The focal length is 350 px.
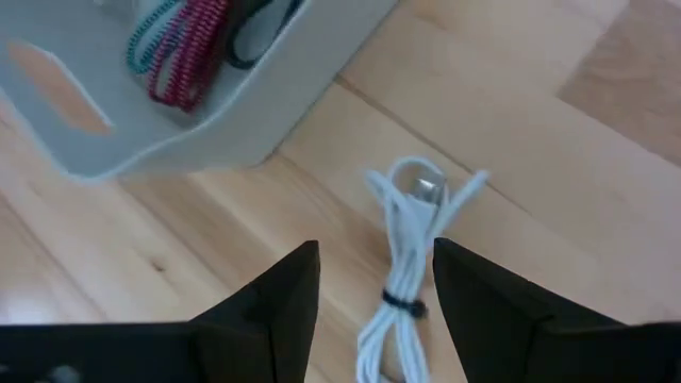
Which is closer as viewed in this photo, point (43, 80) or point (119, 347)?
point (119, 347)

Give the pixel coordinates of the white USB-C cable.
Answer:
(402, 230)

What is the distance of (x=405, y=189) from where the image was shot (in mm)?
160

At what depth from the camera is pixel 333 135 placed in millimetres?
170

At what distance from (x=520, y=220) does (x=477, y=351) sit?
84mm

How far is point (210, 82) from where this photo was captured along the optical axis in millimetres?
182

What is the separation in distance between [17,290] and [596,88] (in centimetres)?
37.6

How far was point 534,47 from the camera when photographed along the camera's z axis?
0.141 metres

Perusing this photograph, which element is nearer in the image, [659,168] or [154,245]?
[659,168]

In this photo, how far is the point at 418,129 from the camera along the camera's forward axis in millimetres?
157

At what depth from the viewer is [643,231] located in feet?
0.432

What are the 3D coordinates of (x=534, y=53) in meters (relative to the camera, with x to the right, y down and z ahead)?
(0.079, -0.058, 0.141)

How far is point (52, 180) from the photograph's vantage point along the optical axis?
0.236 meters

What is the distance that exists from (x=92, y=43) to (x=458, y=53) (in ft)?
0.660

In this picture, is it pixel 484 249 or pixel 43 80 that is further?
pixel 43 80

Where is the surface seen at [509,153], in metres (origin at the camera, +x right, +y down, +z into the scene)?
(0.070, -0.017, 0.146)

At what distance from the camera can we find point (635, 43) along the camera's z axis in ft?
0.428

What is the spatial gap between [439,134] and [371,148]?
3.2 centimetres
